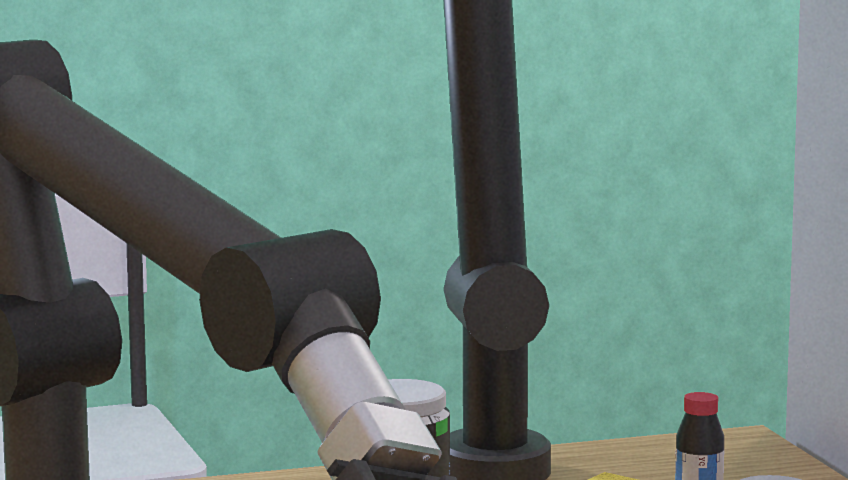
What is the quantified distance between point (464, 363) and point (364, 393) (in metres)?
0.485

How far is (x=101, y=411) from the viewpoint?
3562 mm

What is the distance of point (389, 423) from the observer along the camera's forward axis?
4.698ft

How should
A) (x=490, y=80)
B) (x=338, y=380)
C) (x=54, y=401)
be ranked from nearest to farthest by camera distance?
(x=338, y=380), (x=54, y=401), (x=490, y=80)

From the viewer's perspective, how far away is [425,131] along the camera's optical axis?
420.0cm

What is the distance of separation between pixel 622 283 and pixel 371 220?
0.605 m

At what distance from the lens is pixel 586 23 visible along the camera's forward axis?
4.280 meters

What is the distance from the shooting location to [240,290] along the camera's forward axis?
1.515 meters

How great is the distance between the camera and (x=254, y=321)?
1507 mm

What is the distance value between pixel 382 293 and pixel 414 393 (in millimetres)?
2480

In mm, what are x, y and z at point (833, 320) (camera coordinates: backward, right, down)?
(-2022, 408, 80)

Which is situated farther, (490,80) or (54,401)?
(490,80)

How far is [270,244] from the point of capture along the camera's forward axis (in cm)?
153.0

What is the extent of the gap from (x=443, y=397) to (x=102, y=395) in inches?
94.93

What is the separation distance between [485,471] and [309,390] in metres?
0.468

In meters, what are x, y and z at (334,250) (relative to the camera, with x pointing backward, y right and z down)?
(-1.544, -0.068, 0.008)

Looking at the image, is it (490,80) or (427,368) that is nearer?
(490,80)

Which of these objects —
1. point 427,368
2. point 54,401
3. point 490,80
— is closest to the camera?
point 54,401

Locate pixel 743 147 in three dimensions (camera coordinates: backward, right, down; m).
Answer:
(-4.467, 0.704, -0.204)

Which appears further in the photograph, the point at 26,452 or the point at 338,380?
the point at 26,452

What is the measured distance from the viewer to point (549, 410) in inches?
174.13

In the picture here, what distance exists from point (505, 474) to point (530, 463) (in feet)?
0.088

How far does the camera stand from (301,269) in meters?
1.514
